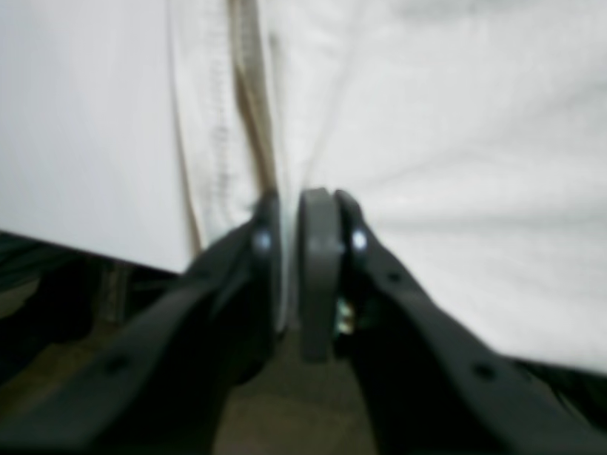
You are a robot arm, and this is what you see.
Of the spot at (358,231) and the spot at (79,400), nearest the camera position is the spot at (79,400).
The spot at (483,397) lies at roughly 2.3 inches from the camera.
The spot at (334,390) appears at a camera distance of 34.4 inches.
